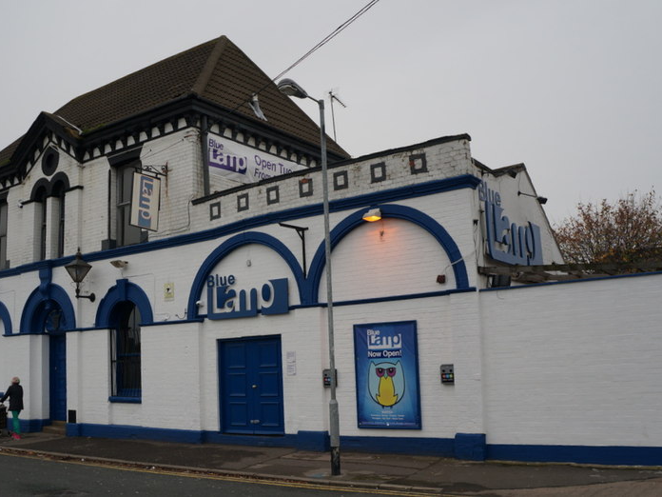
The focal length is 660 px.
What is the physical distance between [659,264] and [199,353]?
1044 centimetres

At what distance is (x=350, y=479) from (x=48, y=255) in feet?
45.3

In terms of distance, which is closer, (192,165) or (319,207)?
(319,207)

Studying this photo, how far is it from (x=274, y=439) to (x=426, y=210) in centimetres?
621

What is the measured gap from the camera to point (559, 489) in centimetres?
969

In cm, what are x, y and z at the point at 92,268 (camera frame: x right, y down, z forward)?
(-699, 60, 1923)

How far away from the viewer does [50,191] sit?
20699mm

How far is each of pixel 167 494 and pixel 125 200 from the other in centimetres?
1097

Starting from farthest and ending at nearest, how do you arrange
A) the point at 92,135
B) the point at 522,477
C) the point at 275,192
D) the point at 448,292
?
the point at 92,135, the point at 275,192, the point at 448,292, the point at 522,477

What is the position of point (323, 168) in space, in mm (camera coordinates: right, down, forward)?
(-136, -1511, 12579)

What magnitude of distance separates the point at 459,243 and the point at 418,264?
984 millimetres

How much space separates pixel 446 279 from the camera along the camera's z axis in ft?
42.3

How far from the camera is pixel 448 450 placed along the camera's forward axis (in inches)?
491

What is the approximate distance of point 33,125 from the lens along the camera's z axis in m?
21.1

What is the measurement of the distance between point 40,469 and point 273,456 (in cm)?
475

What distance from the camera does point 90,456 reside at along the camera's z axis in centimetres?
1484

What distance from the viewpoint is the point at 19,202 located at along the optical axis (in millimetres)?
21986

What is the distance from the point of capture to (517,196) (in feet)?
54.4

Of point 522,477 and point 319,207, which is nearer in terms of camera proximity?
point 522,477

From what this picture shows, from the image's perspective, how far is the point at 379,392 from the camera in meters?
13.5

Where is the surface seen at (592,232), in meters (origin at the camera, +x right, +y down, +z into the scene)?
(14.47, -0.87, 37.04)

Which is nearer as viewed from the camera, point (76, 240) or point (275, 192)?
point (275, 192)

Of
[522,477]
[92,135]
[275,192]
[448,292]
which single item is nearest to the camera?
[522,477]
